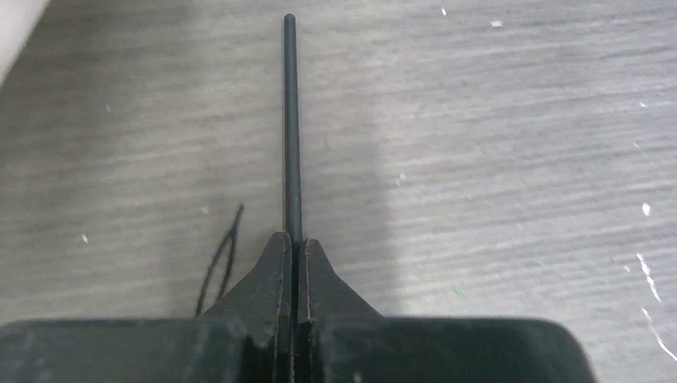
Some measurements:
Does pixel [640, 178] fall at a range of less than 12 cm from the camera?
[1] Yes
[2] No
[2] No
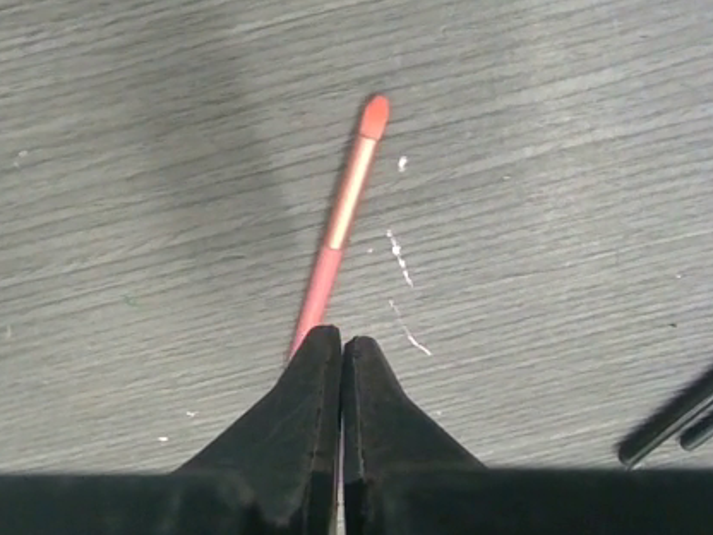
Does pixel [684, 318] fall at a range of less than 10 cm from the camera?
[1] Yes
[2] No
[2] No
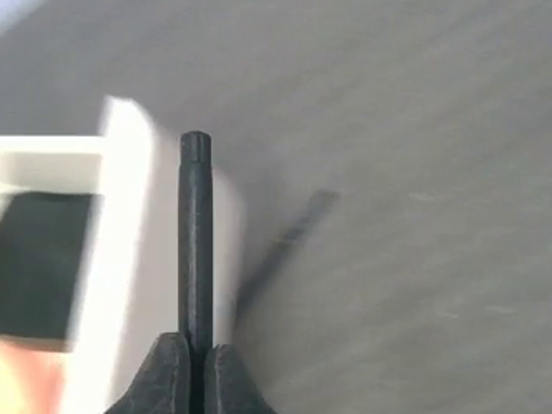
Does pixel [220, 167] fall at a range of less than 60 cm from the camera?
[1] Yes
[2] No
[1] Yes
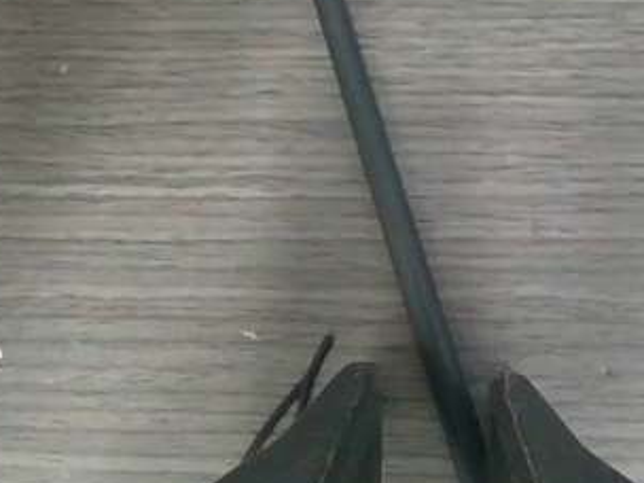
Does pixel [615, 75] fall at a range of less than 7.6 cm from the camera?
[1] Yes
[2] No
[2] No
